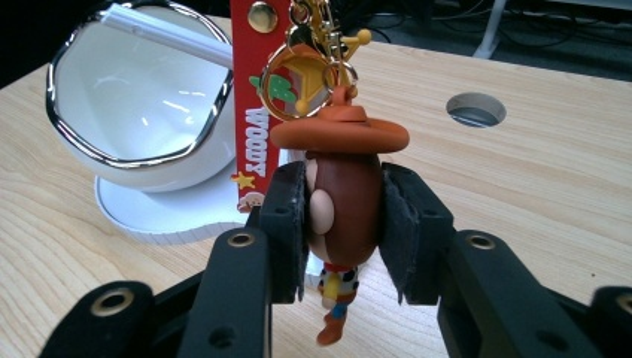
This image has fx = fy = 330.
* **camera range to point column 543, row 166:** 0.244 m.
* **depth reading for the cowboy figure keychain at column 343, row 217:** 0.088 m.
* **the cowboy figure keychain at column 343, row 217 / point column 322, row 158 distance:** 0.017 m.
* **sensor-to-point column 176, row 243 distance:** 0.235 m.
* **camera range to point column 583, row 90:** 0.293 m.
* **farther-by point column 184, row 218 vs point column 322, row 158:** 0.144 m.
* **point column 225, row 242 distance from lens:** 0.069 m.
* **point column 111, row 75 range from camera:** 0.241 m.
